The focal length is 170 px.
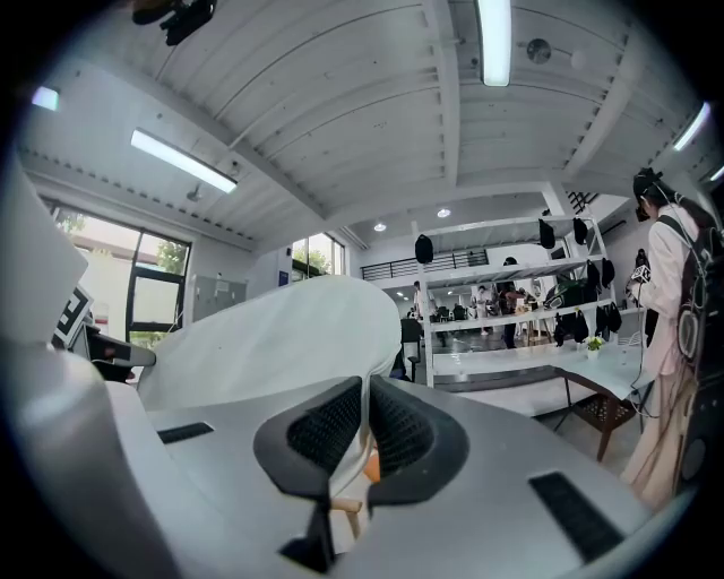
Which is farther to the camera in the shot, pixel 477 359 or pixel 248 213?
pixel 248 213

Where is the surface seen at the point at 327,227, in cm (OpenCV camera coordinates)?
(-65.2, -99.9, 273.8)

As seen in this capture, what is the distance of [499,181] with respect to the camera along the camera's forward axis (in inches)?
69.24

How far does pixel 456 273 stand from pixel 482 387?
1459mm

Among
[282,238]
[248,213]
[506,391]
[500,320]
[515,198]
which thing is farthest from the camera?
[515,198]

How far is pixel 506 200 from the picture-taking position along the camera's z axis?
4.561 metres

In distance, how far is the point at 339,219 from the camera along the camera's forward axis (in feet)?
8.557

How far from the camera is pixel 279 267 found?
13.486ft

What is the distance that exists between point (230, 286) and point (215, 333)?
3195 mm

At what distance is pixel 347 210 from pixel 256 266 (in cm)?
247.5

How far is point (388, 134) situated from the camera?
4.742 ft

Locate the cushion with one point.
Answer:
(283, 338)

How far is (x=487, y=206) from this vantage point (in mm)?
4911

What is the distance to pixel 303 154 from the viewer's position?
1.604 meters

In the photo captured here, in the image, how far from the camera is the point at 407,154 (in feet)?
5.633

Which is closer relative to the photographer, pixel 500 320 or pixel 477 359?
pixel 500 320

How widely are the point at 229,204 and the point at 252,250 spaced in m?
1.329

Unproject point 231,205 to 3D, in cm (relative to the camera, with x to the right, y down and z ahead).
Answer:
(-215.9, -131.7, 215.4)
